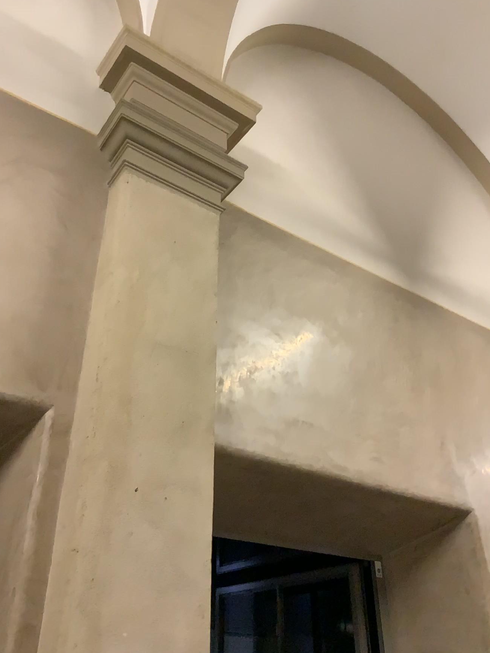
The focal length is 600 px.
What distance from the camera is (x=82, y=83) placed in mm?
3135

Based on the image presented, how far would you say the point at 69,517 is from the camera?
206 cm

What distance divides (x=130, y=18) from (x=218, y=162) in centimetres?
120

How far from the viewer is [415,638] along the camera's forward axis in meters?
3.47

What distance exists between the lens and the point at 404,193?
15.8ft

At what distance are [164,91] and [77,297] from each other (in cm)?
132

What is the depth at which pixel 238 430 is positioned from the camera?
9.16 feet

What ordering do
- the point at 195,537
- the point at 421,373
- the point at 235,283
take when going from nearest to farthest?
1. the point at 195,537
2. the point at 235,283
3. the point at 421,373

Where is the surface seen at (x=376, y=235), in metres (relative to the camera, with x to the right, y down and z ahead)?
(0.93, -0.65, 4.29)

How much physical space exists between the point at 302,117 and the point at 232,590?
11.6 ft

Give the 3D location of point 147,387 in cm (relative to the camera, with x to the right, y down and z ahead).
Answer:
(-38, 24, 235)

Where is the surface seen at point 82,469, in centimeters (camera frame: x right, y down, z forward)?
(-58, 51, 216)

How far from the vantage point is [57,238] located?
2622 mm

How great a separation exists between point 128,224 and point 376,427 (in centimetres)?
177

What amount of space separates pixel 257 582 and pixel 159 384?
2565 mm

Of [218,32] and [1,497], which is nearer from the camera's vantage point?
[1,497]

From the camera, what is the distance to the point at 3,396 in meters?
2.18

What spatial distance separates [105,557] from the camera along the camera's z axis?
197cm

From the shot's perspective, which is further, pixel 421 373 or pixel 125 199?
pixel 421 373

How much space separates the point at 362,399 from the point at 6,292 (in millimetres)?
1994

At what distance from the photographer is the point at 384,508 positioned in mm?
3335

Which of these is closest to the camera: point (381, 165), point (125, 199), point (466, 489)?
point (125, 199)

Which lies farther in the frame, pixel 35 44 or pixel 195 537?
pixel 35 44
